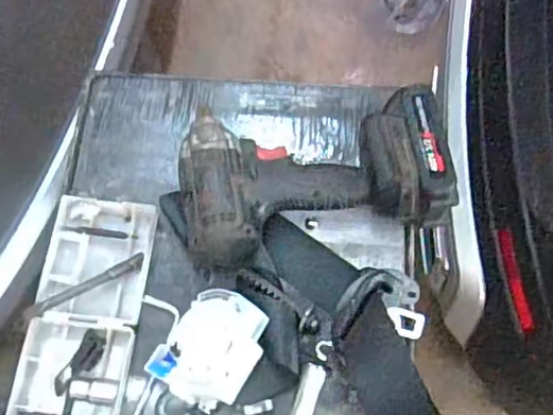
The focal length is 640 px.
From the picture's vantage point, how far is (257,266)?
1.843ft

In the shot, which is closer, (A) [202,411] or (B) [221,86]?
(A) [202,411]

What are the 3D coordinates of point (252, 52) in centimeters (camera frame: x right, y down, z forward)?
(-6.7, -43.3, 179.2)

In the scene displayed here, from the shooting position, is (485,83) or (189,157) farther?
(485,83)

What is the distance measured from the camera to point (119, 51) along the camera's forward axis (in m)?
1.329

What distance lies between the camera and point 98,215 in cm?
58.0

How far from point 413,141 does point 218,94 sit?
215 millimetres

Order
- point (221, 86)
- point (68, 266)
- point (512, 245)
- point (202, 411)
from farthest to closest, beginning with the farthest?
point (512, 245) → point (221, 86) → point (68, 266) → point (202, 411)

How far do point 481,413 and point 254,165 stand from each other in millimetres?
978

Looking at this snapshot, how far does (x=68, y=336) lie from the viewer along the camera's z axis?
55.0 cm

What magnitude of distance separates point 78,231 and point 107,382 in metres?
0.140

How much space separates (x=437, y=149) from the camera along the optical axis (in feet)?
1.727

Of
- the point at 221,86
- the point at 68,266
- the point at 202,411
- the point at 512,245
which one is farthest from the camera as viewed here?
the point at 512,245

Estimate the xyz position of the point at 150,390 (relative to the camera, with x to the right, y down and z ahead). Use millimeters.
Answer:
(-105, 153, 533)

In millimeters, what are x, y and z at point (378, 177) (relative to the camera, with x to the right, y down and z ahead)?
(86, -25, 531)

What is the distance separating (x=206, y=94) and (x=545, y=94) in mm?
649

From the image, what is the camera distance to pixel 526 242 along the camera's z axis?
1.013 meters

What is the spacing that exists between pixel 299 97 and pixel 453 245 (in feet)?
2.014

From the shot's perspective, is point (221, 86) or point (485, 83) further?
point (485, 83)

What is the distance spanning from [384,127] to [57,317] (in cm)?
32.0

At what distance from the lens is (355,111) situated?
2.059 ft

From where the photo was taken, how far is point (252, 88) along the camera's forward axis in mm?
648

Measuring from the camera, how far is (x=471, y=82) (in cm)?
116.0
